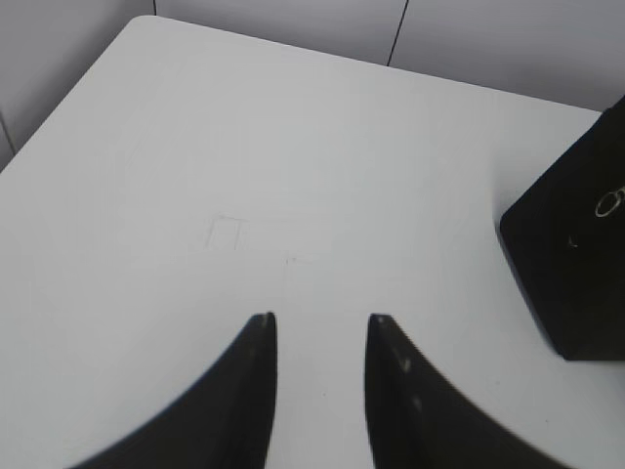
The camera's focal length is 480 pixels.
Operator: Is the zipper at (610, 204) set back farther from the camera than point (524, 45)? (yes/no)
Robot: no
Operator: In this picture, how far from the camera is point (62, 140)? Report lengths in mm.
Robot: 441 mm, roughly.
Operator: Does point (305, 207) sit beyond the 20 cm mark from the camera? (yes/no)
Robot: yes
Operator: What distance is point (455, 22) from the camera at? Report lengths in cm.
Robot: About 64.8 cm from the camera.
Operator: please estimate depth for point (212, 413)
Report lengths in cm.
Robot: Its depth is about 7.4 cm.
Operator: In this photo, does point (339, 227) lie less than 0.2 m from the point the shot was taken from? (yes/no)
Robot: no
